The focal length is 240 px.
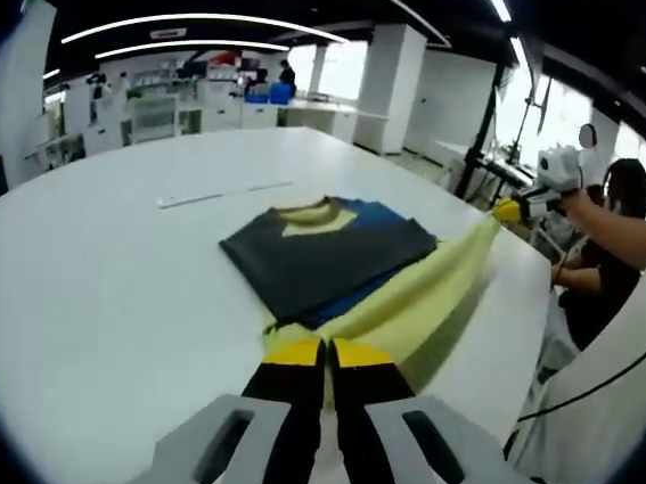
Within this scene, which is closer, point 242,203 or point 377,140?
point 242,203

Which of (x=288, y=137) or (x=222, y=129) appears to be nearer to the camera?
(x=288, y=137)

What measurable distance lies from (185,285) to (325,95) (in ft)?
17.188

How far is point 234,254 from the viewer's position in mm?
300

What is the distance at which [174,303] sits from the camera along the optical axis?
22.7 centimetres

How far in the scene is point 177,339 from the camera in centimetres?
19.3

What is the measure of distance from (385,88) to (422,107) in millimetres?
1088

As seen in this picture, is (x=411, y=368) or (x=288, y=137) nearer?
(x=411, y=368)

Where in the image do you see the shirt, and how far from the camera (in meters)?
(334,254), 0.332 meters

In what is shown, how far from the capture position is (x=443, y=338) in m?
0.243

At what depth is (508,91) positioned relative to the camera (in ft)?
8.928

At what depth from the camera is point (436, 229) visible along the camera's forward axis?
460 mm

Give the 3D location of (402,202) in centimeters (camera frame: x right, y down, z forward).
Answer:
(18.6, -9.3, 54.0)

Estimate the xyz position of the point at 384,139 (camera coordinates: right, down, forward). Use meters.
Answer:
(1.099, -1.835, 3.978)

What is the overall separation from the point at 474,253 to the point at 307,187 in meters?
0.364

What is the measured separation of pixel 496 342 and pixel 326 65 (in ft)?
20.882

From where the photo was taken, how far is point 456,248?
259 mm

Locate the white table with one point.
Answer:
[100,300]

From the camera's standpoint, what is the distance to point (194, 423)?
0.154ft
